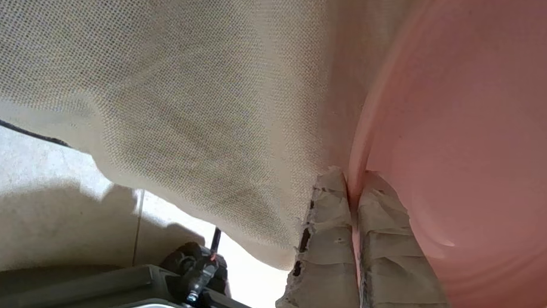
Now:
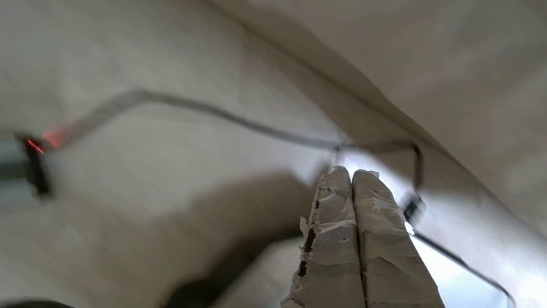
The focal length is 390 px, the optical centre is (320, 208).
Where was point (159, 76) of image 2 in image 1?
out of view
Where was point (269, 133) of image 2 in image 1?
[45, 139]
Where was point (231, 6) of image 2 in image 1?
out of view
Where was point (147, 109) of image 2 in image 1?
out of view
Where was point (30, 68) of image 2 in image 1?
out of view
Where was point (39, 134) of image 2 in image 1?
out of view
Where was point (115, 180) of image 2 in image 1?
out of view
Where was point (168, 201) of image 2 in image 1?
out of view
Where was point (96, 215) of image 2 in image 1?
out of view
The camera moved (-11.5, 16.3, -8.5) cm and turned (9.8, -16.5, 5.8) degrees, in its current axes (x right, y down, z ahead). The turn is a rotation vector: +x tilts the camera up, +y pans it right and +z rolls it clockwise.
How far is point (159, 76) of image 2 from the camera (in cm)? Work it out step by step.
Same point in image 1: out of view, so can't triangulate
Estimated depth ≈ 62.5 cm
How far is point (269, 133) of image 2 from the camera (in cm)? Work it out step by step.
Same point in image 1: (45, 139)
Lens distortion: small
Corrected for the turn = (45, 139) rotated by (-9.8, 16.5, -5.8) degrees = (188, 230)
Parallax in y = 230 - 133 = 97 px
Pixels from centre = 230 - 208 = 22 px
Depth = (focal length · move down - pixels from centre · move ahead) / parallax = (390 · 16.3 - 22 · (-8.5)) / 97 = (6357 - (-187)) / 97 = 6544 / 97 = 67.5 cm
